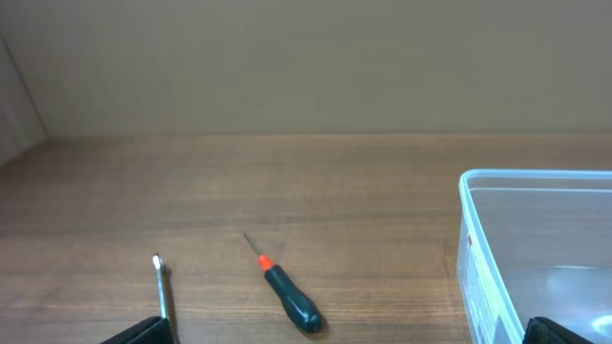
distance left right from fingers to the container at (586, 243), in metres? Answer in JSON. Positive means right. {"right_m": 0.213}
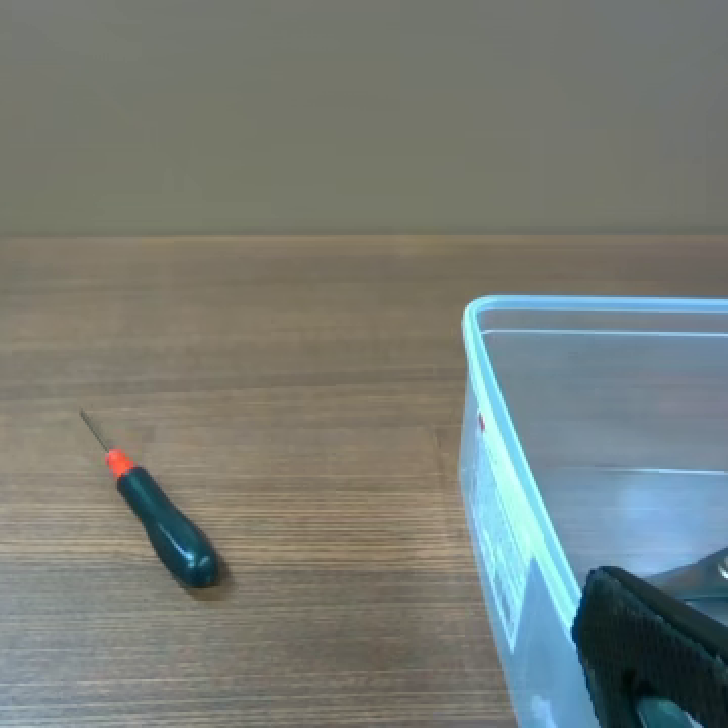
distance left right from fingers to the container at (682, 423), in metres? Answer in JSON. Use signs: + is right. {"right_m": 0.206}
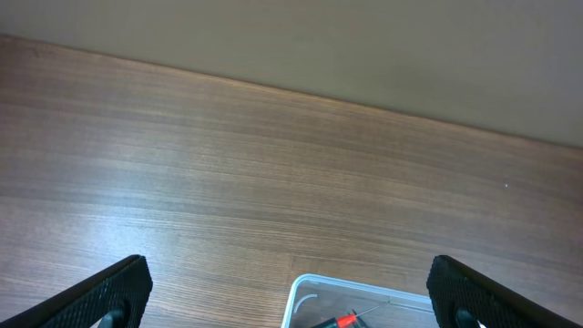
distance left right from fingers to the container at (324, 297), in metres? Answer in JSON. Positive means right. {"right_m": 0.045}
